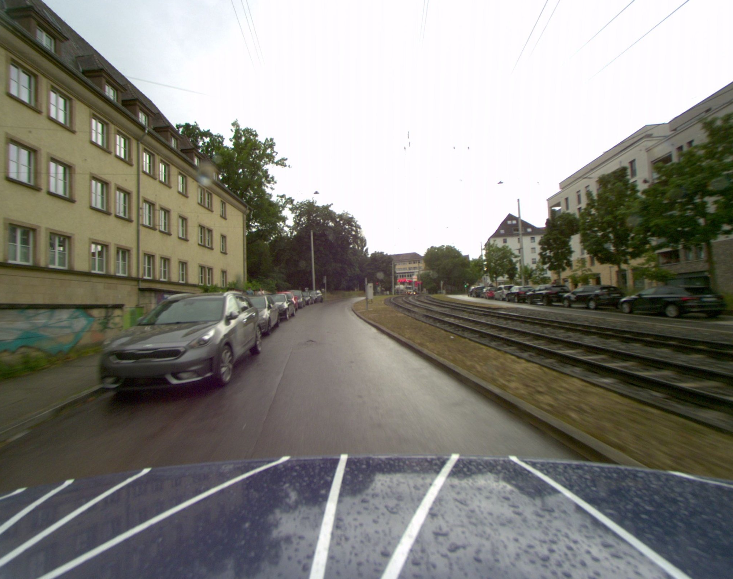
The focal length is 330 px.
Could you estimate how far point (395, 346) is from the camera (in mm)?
9501

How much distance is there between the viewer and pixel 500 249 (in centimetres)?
5240

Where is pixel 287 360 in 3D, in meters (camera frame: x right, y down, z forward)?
(-1.93, 1.71, 7.75)

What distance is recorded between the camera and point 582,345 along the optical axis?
8.94m

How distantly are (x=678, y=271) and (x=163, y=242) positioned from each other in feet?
178

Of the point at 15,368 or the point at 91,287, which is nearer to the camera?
the point at 15,368

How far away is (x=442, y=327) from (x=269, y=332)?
644 cm

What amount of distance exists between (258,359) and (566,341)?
8316 mm

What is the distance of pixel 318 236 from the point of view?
181 ft

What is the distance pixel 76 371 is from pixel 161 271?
20477 mm

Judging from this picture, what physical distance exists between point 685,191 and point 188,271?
107ft

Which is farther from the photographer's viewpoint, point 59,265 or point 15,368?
point 59,265

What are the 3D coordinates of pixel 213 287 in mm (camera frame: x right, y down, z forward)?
(-13118, -171, 27055)

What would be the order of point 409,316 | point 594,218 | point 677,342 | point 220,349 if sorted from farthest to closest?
point 594,218 > point 409,316 > point 677,342 > point 220,349

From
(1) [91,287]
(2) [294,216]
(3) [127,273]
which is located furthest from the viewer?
(2) [294,216]

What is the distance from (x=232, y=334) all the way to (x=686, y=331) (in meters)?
13.4

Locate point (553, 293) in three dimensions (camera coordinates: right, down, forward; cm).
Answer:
(1393, 28, 2582)

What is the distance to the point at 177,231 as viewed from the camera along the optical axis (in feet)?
85.2

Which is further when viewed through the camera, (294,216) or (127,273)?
(294,216)

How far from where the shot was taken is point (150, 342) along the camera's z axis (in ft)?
15.8

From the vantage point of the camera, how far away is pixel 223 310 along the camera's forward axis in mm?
6071

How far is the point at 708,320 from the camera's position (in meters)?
14.6

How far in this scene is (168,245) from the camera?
2463 cm
